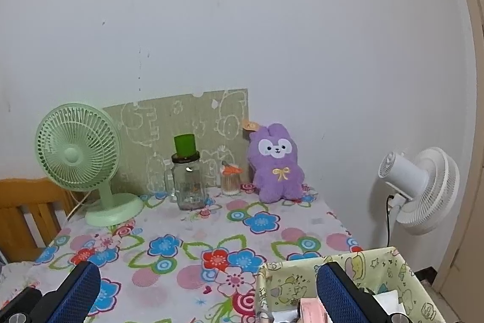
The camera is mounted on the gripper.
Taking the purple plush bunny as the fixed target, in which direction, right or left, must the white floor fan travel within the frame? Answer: left
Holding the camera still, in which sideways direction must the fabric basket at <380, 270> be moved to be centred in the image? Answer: left
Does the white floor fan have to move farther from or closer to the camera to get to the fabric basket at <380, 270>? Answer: closer
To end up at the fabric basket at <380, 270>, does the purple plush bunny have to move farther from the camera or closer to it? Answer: closer
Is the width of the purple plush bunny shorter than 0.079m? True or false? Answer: false
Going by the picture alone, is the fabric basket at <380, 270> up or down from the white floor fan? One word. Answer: down
